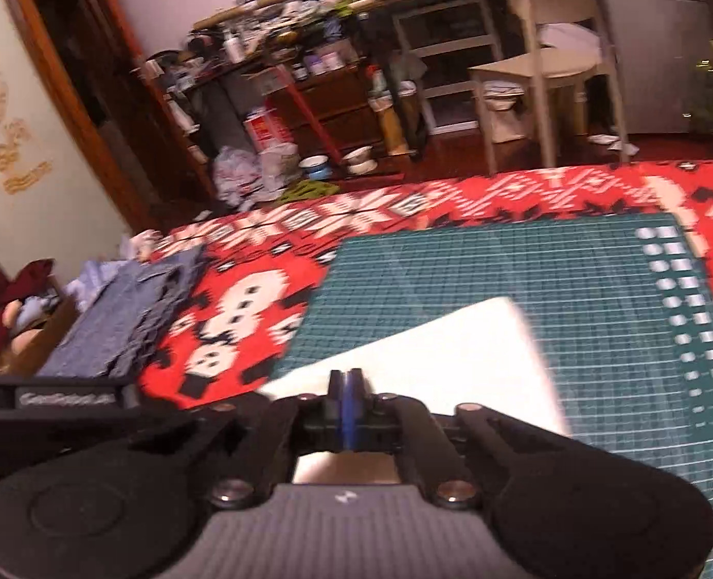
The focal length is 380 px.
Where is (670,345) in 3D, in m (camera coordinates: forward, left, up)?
(0.160, -0.177, -0.032)

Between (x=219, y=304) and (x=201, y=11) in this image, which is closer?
(x=219, y=304)

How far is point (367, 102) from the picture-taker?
160.3cm

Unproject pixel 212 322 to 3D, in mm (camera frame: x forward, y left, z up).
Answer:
(332, 131, -30)

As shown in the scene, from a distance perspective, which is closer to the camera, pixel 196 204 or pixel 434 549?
pixel 434 549

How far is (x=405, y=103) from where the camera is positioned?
1.52 metres

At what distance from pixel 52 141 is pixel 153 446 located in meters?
1.88

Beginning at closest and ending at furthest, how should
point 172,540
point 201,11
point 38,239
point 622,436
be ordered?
point 172,540 → point 622,436 → point 38,239 → point 201,11

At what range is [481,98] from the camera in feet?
3.60

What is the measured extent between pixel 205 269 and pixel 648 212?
0.44 metres

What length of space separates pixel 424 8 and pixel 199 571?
189.9 centimetres

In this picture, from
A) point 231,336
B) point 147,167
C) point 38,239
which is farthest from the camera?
point 147,167

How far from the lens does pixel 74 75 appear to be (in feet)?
5.94

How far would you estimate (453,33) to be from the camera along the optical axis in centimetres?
145.6

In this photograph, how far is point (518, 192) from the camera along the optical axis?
1.064ft

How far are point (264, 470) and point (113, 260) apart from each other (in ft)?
5.64

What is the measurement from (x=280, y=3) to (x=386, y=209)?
1817 mm

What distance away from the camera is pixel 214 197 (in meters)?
2.09

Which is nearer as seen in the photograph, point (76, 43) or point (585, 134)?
point (585, 134)

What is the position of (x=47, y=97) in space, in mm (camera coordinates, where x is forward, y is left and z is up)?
(1138, 1403, 878)

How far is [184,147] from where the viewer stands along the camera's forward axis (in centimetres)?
186.6

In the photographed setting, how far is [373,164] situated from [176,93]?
3.849 ft

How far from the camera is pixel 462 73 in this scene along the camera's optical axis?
5.176ft
